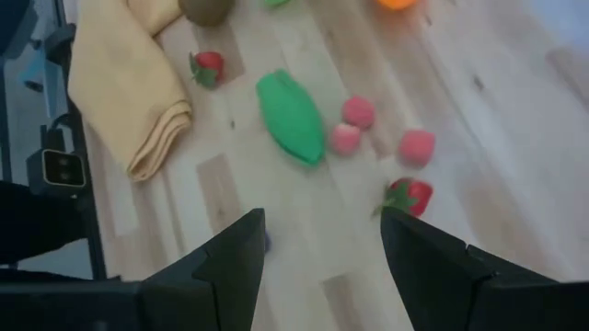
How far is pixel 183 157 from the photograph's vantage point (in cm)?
32.9

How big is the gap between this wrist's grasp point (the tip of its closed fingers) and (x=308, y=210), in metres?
0.17

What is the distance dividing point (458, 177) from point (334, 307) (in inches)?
5.93

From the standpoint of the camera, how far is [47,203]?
0.37 metres

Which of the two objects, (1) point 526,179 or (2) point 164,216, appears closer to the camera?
(1) point 526,179

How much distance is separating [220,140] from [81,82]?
213mm

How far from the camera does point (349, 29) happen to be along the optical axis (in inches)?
11.74

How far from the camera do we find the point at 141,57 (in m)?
0.35

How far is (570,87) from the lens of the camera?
9.19 inches

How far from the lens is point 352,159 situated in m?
0.27

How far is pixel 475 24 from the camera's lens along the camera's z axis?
263 millimetres

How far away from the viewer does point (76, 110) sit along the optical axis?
39.1 centimetres

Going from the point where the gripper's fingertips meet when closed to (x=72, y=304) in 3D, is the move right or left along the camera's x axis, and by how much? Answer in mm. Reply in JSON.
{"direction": "left", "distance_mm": 37}

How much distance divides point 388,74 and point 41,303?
289mm

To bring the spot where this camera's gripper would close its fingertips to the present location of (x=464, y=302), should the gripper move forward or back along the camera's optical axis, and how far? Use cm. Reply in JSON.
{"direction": "back", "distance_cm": 4.8}

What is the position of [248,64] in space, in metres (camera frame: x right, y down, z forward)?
(-0.052, -0.112, 0.326)

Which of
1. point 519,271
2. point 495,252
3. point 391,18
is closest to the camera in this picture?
point 519,271

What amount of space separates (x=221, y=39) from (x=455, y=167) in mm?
281

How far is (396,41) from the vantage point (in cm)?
28.2

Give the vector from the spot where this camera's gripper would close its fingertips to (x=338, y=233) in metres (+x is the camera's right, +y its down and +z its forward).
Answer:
(0.027, 0.040, 0.157)

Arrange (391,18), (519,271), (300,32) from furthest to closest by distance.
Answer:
(300,32), (391,18), (519,271)

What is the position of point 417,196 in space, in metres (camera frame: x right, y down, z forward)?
(0.092, 0.022, 0.225)

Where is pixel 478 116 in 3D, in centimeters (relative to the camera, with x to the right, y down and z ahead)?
(15.3, -4.3, 24.9)

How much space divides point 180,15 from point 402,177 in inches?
12.78

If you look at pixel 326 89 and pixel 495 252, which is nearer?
pixel 495 252

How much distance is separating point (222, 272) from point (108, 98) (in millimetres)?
377
